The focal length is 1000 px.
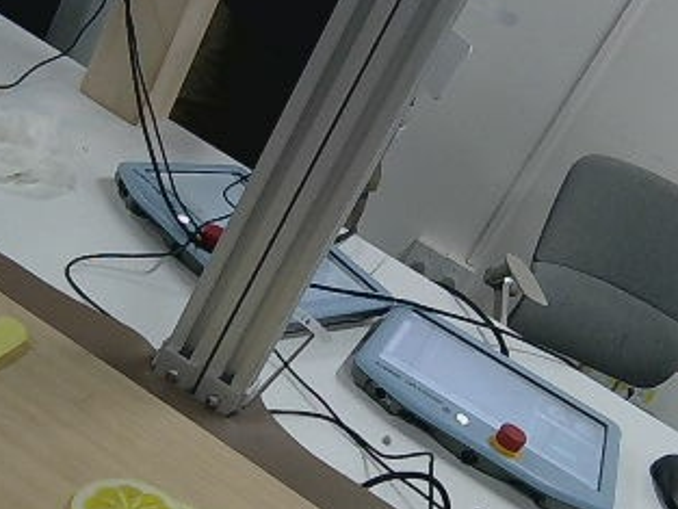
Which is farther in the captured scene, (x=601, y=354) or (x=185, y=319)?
(x=601, y=354)

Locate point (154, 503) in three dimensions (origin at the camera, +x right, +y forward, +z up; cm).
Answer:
(-9.8, 53.0, -13.3)

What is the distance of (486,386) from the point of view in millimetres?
1088

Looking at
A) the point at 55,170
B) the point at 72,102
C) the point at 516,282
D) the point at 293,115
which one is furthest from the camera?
the point at 516,282

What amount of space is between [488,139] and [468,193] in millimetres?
148

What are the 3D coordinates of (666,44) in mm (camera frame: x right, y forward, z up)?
(754, 2337, 483)

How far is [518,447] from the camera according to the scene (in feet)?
3.178

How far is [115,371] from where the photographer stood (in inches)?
24.78

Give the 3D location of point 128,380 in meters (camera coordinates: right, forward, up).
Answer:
(-0.132, 0.626, -0.079)

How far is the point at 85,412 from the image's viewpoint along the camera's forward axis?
58.0 cm

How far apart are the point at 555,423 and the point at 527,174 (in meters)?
1.493

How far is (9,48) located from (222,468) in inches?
36.81

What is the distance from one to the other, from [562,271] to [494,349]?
3.269ft

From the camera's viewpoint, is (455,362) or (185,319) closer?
(185,319)

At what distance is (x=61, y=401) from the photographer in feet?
1.892

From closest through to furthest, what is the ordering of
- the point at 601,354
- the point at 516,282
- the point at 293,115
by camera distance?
the point at 293,115
the point at 516,282
the point at 601,354

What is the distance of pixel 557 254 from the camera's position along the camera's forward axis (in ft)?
6.950

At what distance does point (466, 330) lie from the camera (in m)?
1.220

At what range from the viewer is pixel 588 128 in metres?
2.440

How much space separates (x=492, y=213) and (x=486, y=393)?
1.533m

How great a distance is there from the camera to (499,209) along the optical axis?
2.557 meters

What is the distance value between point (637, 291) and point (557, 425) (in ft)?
3.782

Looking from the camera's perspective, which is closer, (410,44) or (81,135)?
(410,44)
